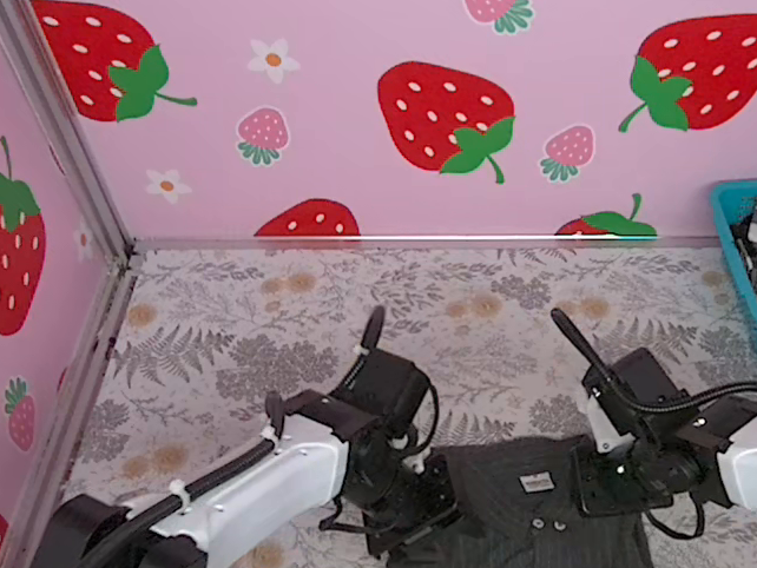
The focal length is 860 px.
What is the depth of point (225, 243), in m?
1.267
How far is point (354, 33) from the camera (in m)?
1.025
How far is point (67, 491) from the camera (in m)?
0.986
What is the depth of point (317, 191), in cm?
120.3
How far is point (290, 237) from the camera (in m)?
1.262
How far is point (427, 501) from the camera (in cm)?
78.7
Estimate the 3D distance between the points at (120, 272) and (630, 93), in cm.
76.2
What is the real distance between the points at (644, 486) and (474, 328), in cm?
42.8
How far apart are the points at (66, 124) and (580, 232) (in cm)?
70.4
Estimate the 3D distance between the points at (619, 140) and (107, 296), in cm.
75.6
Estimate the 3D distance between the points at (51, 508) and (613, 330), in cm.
71.7
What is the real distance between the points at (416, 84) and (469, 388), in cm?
38.6
